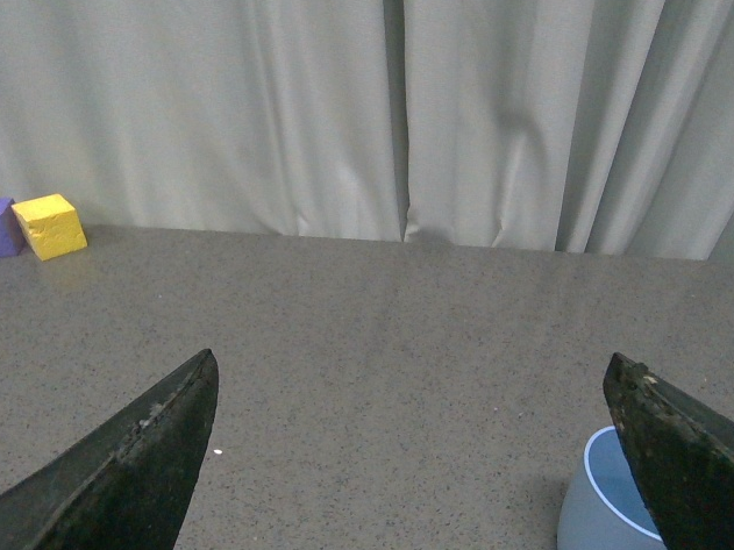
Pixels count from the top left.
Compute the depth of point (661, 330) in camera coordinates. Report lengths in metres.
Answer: about 0.552 m
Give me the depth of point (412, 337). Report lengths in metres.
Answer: about 0.514 m
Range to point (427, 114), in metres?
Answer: about 0.586 m
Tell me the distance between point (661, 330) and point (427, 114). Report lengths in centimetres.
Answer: about 38.7 cm
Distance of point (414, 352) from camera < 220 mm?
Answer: nope
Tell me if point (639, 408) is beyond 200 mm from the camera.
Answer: nope
